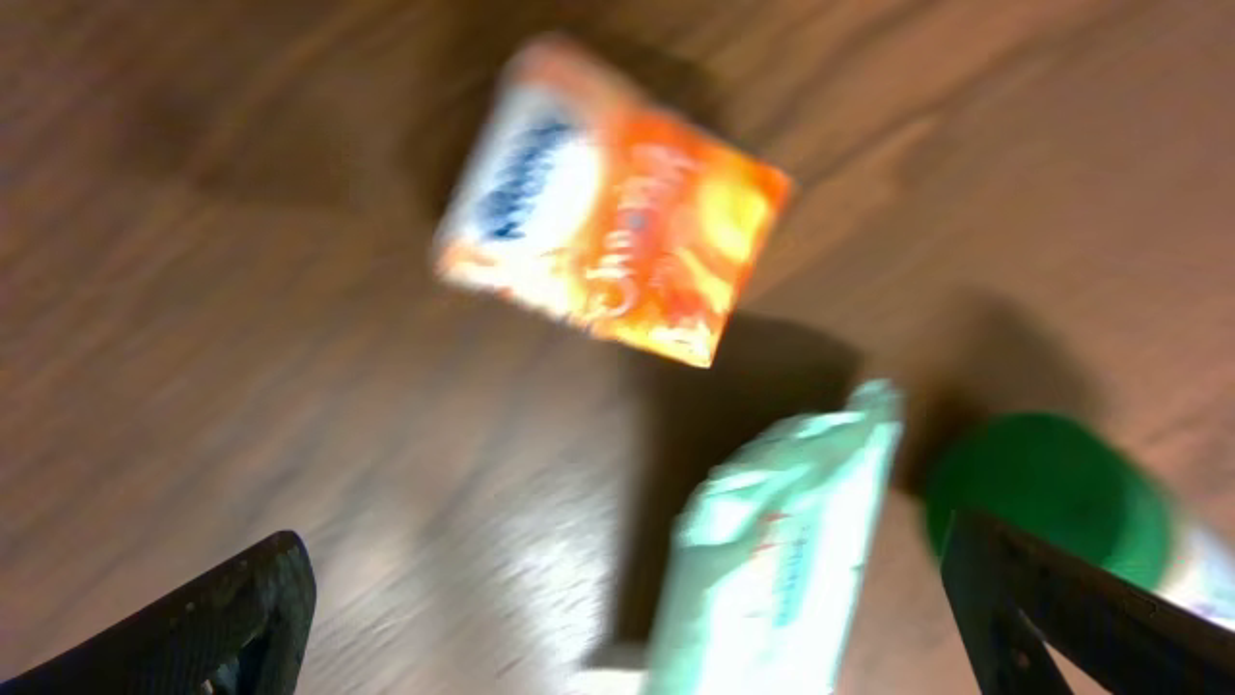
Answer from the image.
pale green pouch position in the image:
(763, 562)
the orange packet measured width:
7.3 centimeters.
